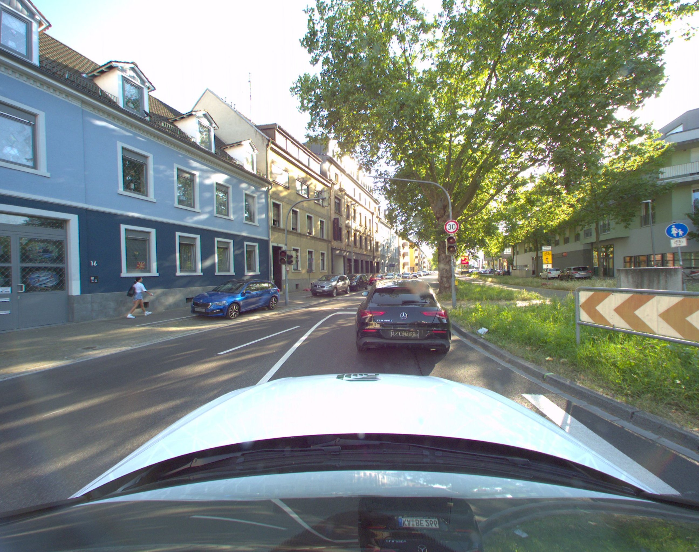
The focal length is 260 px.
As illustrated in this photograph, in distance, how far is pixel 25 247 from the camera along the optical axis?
8.37m

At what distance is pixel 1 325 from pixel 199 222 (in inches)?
307

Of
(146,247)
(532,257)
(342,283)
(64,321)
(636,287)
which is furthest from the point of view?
(532,257)

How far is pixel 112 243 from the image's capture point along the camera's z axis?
1035cm

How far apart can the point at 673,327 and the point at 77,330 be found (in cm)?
1362

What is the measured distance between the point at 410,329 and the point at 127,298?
1199 centimetres

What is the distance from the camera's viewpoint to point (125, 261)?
1081 centimetres

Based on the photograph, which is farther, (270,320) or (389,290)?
(270,320)

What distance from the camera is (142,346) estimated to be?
22.2ft

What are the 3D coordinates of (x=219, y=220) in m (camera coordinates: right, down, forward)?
(-7.79, -3.06, 15.15)

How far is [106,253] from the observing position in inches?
401

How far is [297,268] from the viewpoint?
2299 cm

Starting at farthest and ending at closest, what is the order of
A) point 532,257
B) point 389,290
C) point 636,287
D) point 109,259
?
point 532,257 → point 109,259 → point 636,287 → point 389,290

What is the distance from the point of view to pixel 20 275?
324 inches

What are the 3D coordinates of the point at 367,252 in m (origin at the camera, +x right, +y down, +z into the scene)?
(2.09, -3.37, 41.61)

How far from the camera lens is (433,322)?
432cm

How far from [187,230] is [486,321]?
551 inches

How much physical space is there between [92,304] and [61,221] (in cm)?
301

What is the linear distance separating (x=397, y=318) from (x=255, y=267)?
15.6m

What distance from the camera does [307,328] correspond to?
25.4 ft

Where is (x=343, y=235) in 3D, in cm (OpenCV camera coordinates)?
(-130, -478, 3227)

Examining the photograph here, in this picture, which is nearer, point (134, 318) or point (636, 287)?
point (636, 287)

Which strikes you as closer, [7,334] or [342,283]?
[7,334]
